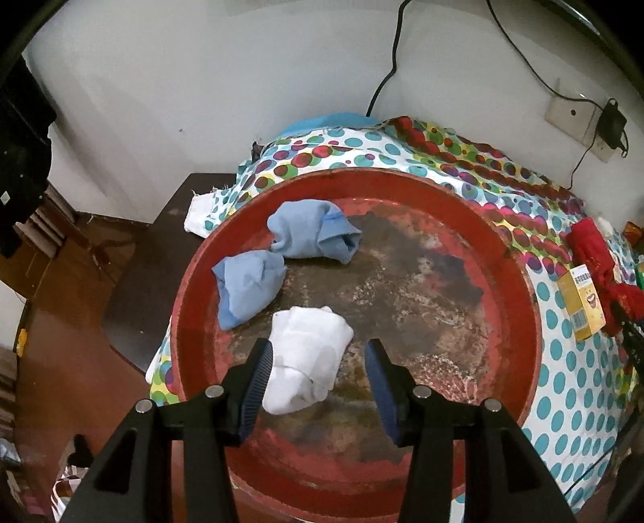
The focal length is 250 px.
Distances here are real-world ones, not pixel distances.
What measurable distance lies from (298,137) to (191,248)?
1.013 feet

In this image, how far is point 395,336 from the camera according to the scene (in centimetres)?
20.2

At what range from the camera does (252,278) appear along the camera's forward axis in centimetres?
18.6

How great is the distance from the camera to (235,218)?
23.5cm

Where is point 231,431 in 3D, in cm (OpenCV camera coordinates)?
(-2.6, 4.7, 6.2)

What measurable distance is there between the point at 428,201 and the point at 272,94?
335 millimetres

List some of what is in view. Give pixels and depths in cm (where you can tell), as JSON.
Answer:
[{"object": "yellow box", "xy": [580, 302]}, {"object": "red sock", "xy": [596, 250]}, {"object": "dotted cloth", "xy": [572, 386]}, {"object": "red tray", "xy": [519, 282], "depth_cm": 17.6}]

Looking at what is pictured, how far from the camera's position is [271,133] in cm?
43.3

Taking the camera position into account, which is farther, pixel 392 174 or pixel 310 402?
pixel 392 174

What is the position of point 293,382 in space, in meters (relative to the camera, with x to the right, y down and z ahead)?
(-0.015, 0.067, 0.147)

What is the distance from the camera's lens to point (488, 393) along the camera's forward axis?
0.164 metres

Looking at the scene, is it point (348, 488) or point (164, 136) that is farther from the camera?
point (164, 136)

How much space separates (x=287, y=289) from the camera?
233mm

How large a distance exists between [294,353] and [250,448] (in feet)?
0.336

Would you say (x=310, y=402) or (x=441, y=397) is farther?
(x=310, y=402)

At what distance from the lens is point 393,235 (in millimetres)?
250

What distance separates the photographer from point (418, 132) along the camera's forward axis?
1.025 ft

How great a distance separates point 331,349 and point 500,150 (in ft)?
1.371
